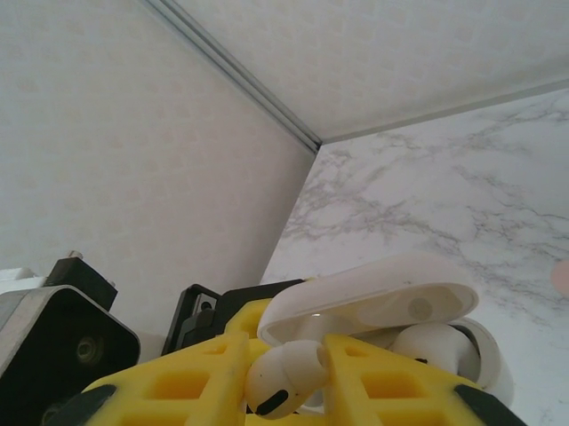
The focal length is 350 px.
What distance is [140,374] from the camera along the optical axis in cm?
6.7

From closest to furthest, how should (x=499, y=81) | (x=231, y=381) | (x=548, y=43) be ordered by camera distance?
1. (x=231, y=381)
2. (x=548, y=43)
3. (x=499, y=81)

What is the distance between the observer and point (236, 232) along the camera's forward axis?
0.789 metres

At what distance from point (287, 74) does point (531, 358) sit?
0.629m

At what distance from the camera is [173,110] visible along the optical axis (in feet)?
2.300

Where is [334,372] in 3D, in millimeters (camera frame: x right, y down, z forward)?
(10, 32, 71)

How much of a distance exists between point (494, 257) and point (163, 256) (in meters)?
0.557

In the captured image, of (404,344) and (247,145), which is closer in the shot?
(404,344)

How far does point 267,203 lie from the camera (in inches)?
33.27

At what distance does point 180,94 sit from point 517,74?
0.593 meters

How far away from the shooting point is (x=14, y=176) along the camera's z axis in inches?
21.04

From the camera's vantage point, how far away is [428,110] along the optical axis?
65.1 centimetres

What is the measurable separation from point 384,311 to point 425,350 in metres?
0.015

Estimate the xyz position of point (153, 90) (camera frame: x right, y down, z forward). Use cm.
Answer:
(-25.4, -24.2, 67.6)

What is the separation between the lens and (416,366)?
0.070 m

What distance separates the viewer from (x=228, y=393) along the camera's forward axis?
64 millimetres

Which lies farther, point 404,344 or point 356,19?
point 356,19
